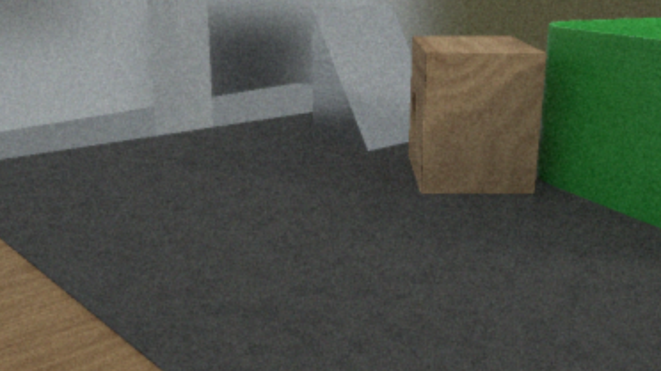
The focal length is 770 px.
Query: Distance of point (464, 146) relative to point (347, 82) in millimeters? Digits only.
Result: 121
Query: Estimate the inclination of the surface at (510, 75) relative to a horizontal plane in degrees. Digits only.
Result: 90
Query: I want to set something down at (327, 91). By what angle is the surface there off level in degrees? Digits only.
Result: 90
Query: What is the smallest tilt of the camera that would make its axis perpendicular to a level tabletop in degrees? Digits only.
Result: 74
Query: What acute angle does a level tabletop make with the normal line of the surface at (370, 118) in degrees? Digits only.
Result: 32
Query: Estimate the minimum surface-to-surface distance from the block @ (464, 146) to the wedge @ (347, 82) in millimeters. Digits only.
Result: 23
